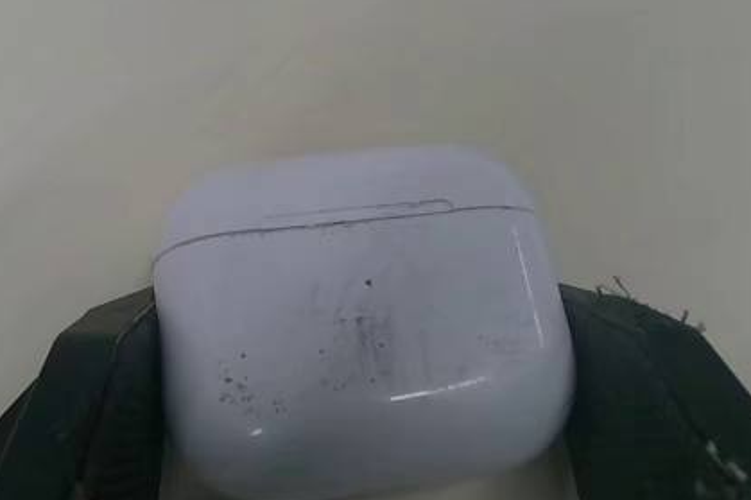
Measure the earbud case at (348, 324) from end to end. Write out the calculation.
Real size ~ 4.8 cm
Endpoints: (163, 352), (557, 293)
Size in pixels = sqrt((557 - 163)**2 + (352 - 293)**2) = 398 px
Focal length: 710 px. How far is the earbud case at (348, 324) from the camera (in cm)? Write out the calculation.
Depth = focal length * real size / size in pixels = 710 * 4.8 / 398 = 8.6 cm
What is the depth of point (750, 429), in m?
0.064
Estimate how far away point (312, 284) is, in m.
0.081
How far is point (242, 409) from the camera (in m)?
0.077
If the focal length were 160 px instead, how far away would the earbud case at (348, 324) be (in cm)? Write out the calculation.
Depth = focal length * real size / size in pixels = 160 * 4.8 / 398 = 1.9 cm
